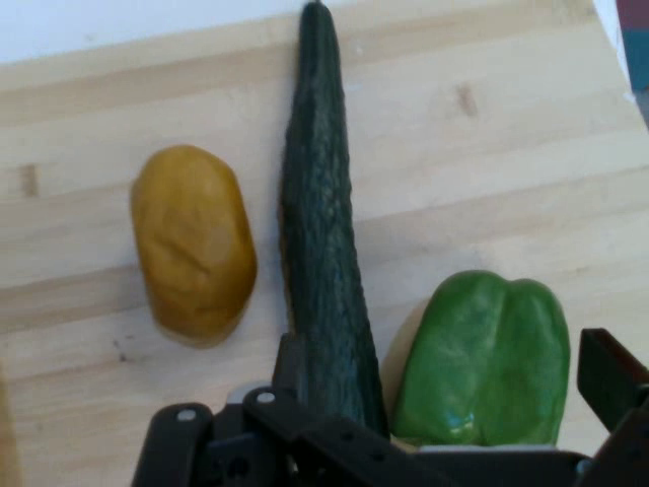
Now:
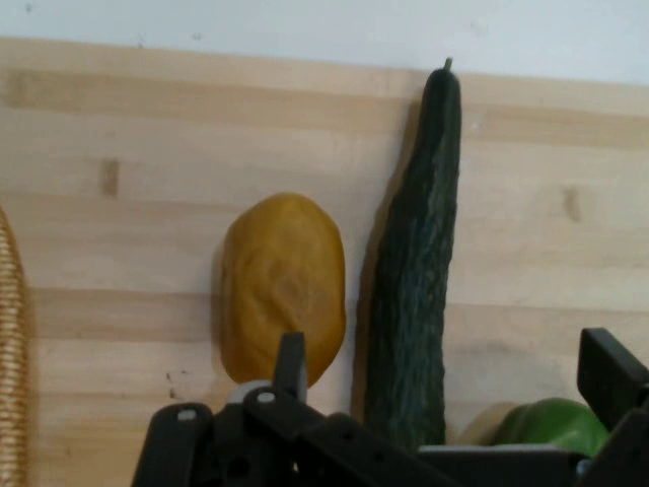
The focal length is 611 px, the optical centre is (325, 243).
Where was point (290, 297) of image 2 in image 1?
[188, 237]
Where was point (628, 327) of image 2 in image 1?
[540, 199]
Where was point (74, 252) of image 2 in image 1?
[9, 253]
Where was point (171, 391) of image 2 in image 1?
[121, 355]
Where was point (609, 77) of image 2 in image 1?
out of view
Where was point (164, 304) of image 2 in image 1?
[99, 281]
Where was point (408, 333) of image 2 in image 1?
[315, 248]
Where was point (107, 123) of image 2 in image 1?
[18, 133]
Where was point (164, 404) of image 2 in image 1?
[116, 367]
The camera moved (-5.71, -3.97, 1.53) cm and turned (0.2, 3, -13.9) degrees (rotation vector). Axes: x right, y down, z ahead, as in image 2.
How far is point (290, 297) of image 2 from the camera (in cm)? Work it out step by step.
Same point in image 1: (188, 237)
Lens distortion: small
Corrected for the turn = (188, 237) rotated by (-0.2, -3, 13.9) degrees = (160, 202)
Shift in x = 160 - 290 = -130 px
Pixels from centre = 160 - 325 = -165 px
Depth = (focal length * move right - pixels from centre * move ahead) / shift = (611 * (-5.71) - (-165) * 1.53) / (-130) = (-3488.81 - (-252.45)) / (-130) = -3236.36 / (-130) = 24.9 cm
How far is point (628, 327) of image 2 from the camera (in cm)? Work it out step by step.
Same point in image 1: (540, 199)
Lens distortion: small
Corrected for the turn = (540, 199) rotated by (-0.2, -3, 13.9) degrees = (509, 250)
Shift in x = 509 - 628 = -119 px
Pixels from centre = 509 - 325 = 184 px
Depth = (focal length * move right - pixels from centre * move ahead) / shift = (611 * (-5.71) - 184 * 1.53) / (-119) = (-3488.81 - 281.52) / (-119) = -3770.33 / (-119) = 31.7 cm
